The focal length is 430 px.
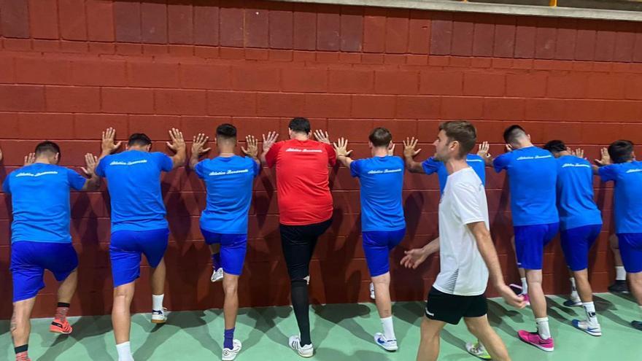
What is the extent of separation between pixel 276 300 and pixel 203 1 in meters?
3.24

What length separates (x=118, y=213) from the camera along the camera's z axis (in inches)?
150

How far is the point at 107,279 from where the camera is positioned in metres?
4.51

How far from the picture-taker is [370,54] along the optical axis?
4.68 metres

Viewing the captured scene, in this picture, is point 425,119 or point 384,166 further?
point 425,119

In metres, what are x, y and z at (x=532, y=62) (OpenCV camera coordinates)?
(2.45, -1.36, 4.96)

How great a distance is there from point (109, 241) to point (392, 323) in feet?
9.81

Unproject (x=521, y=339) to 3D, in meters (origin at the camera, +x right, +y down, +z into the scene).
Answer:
(1.94, 1.53, 4.14)

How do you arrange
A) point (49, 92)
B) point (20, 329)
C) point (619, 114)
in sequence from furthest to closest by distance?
point (619, 114), point (49, 92), point (20, 329)

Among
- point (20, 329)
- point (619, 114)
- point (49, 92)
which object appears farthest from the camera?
point (619, 114)

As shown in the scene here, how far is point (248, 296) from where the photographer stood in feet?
15.5

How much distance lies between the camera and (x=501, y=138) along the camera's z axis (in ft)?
16.1

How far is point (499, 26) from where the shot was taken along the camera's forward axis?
483 cm

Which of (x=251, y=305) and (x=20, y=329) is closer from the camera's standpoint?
(x=20, y=329)

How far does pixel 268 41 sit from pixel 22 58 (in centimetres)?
237

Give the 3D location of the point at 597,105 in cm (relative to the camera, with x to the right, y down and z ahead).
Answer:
(326, -89, 507)

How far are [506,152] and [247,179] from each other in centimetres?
291

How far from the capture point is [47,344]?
3938 mm

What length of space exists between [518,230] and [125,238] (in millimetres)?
3698

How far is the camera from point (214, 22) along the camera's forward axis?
4.40 metres

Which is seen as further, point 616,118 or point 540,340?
point 616,118

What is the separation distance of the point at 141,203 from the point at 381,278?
7.53 ft

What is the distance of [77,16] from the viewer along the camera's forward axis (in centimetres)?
421
